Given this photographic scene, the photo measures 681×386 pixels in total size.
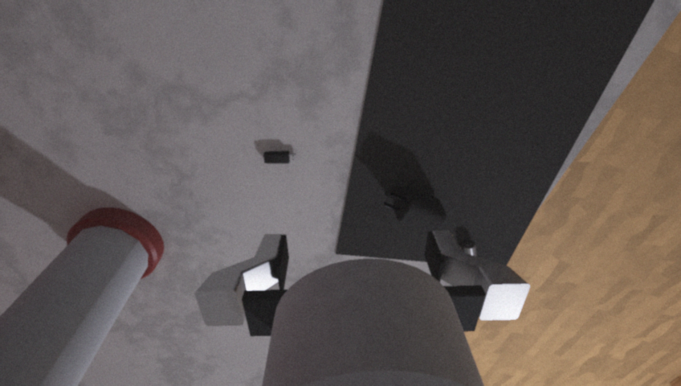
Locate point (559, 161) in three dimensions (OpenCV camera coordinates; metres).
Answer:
(0.222, -0.032, 0.343)

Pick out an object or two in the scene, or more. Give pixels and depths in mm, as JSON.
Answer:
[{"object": "plug", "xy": [279, 157], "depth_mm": 321}]

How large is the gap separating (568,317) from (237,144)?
1739 mm

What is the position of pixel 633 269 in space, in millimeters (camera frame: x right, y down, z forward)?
(1183, 310, 1362)

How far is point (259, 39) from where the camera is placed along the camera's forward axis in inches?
10.77

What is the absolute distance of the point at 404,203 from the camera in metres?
0.333

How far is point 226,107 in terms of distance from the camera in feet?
0.990

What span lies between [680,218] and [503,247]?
1.330 metres

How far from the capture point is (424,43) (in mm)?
278

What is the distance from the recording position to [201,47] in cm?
27.5

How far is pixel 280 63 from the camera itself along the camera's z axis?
0.284m

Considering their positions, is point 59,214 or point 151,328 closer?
point 59,214

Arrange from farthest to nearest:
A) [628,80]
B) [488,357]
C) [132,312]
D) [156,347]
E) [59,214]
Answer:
[488,357] > [156,347] > [132,312] > [59,214] > [628,80]

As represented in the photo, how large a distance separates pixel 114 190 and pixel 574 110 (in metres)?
0.455

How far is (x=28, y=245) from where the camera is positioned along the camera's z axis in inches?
14.79

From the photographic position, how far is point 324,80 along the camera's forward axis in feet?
0.959

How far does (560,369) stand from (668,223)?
37.15 inches

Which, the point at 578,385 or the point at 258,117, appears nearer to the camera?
the point at 258,117
